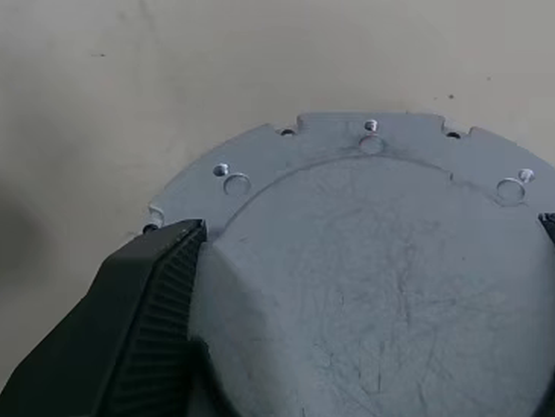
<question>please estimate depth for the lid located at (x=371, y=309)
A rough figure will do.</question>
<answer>3 in or so.</answer>
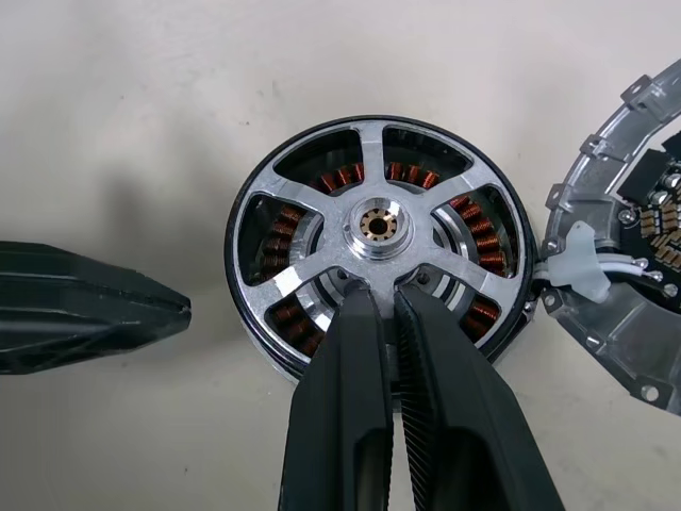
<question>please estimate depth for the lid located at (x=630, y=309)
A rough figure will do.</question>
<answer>4 in or so.</answer>
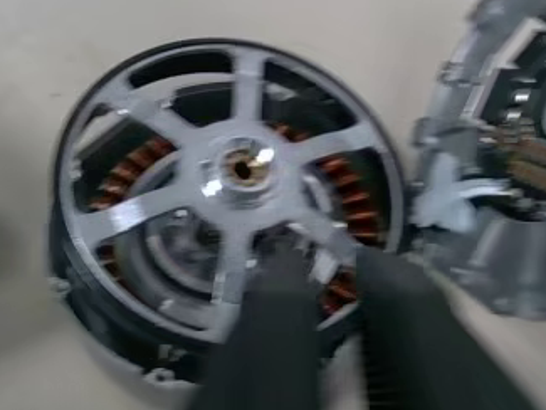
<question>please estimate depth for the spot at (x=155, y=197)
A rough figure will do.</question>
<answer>6 in or so.</answer>
